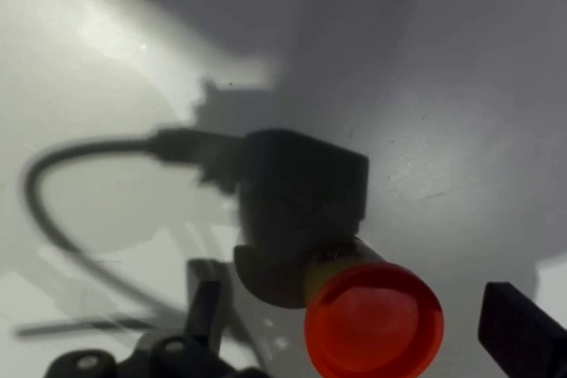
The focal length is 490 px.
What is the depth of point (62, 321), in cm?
22.6
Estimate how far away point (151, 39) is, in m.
0.190
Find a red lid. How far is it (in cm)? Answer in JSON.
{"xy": [375, 328], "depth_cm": 18.0}
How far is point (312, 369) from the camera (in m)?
0.244
